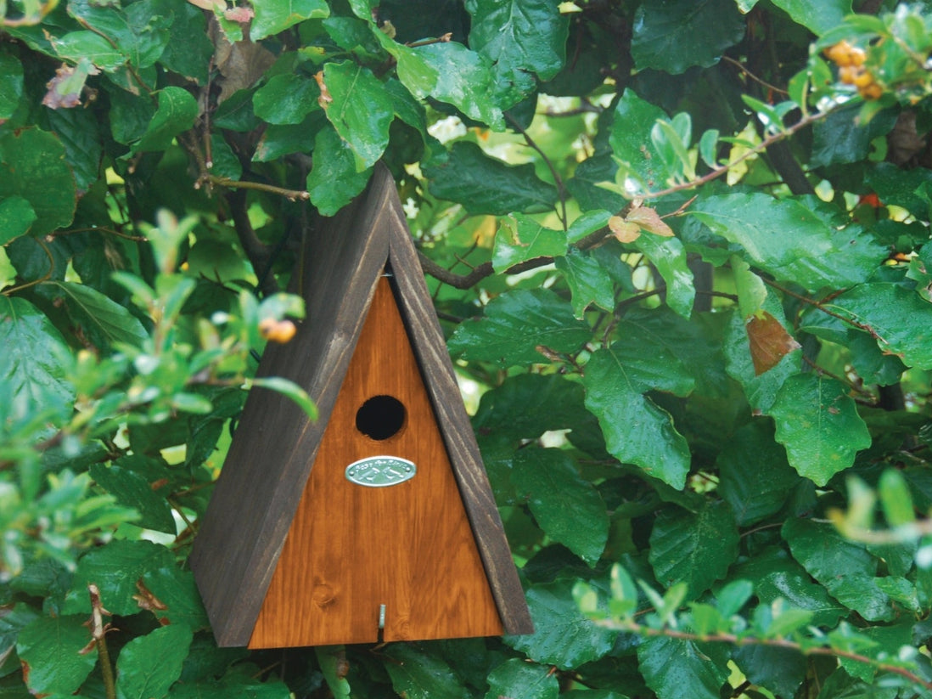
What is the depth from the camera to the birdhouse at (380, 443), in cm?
264.8
